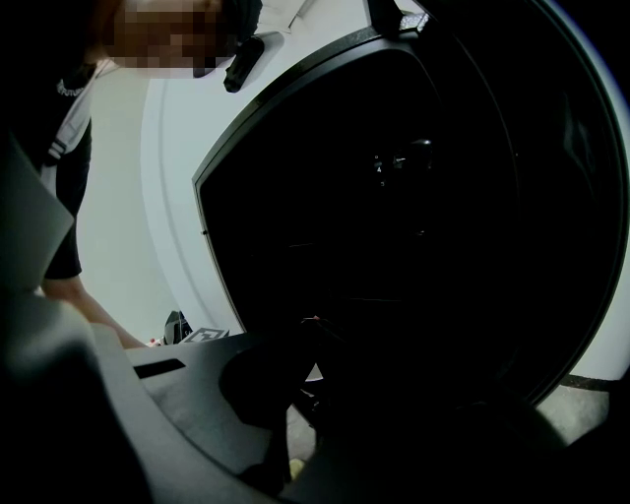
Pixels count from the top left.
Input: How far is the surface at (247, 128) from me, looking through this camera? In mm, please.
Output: 120 mm
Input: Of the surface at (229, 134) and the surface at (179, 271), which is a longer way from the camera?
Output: the surface at (179, 271)
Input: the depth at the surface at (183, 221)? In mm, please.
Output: 489 mm
